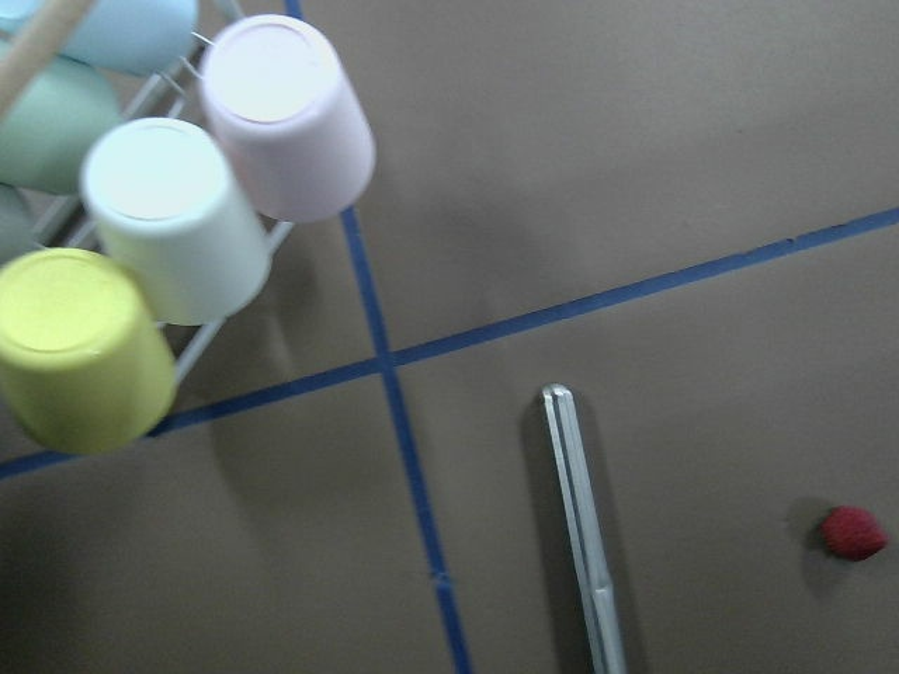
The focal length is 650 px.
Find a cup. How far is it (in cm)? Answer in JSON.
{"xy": [283, 108], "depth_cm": 27.2}
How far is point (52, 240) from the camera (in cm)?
40.4
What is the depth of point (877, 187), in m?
0.414
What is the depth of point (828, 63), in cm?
42.6
